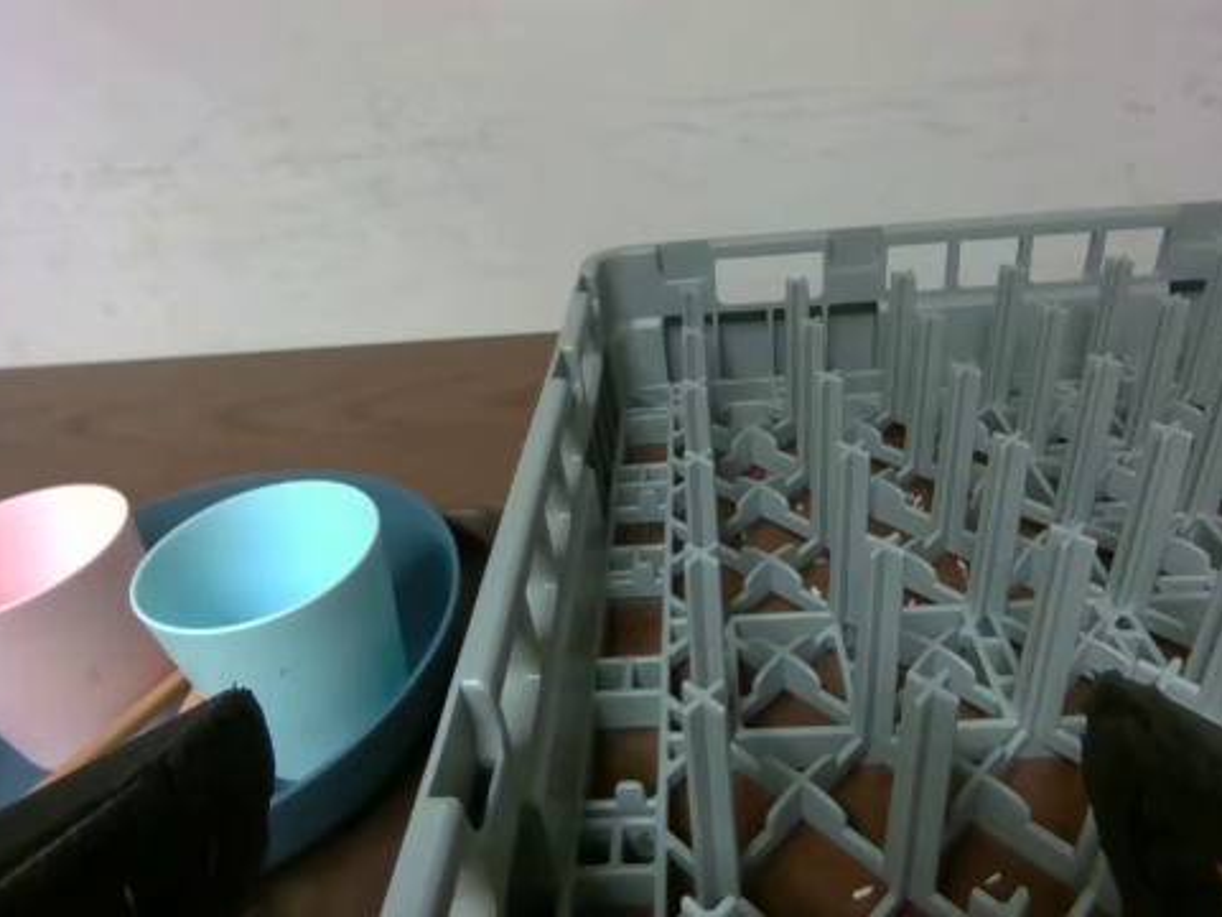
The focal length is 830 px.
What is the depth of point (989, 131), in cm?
52.6
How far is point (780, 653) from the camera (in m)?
0.298
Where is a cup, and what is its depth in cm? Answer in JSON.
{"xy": [268, 551], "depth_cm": 29.4}
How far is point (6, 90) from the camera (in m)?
0.549
